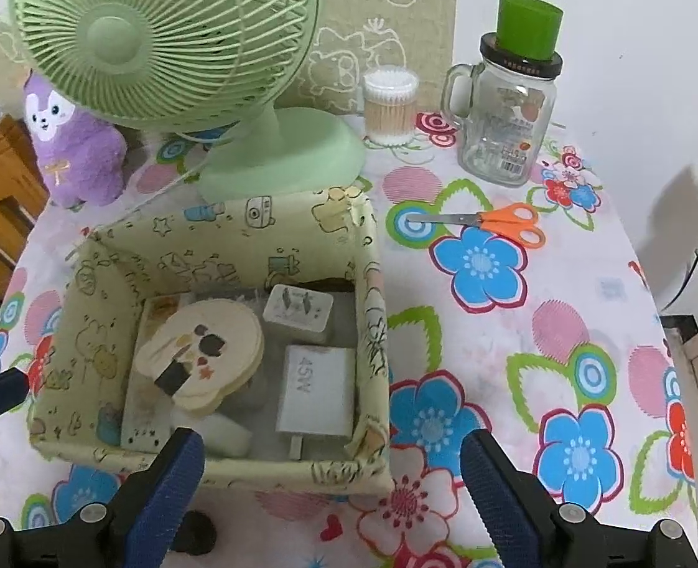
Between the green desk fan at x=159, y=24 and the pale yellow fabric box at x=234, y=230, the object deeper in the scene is the pale yellow fabric box.
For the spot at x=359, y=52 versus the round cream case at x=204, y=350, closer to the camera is the round cream case at x=204, y=350.
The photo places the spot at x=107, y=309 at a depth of 0.231m.
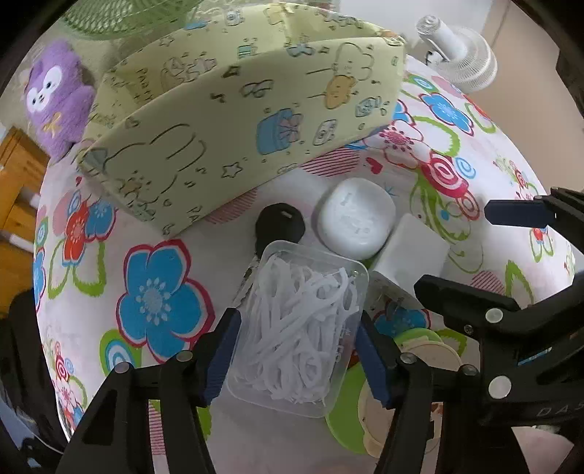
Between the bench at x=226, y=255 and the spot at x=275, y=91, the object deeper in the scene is the bench at x=226, y=255.
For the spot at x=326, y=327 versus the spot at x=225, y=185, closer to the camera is the spot at x=326, y=327.
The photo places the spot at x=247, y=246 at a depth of 0.143m.
